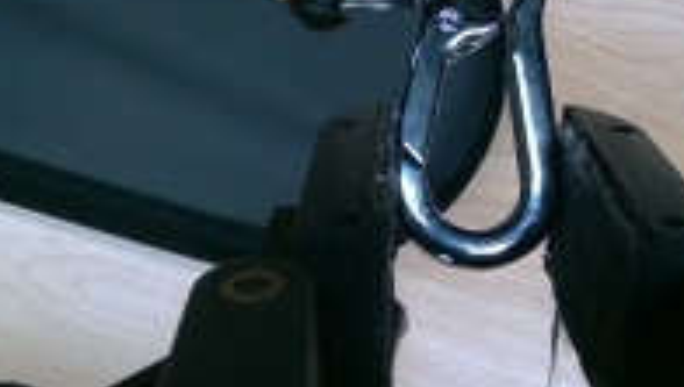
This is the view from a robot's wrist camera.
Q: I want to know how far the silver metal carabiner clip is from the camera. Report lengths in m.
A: 0.285 m
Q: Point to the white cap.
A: Not found
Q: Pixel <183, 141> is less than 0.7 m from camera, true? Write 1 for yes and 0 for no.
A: 1
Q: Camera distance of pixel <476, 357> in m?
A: 0.306 m
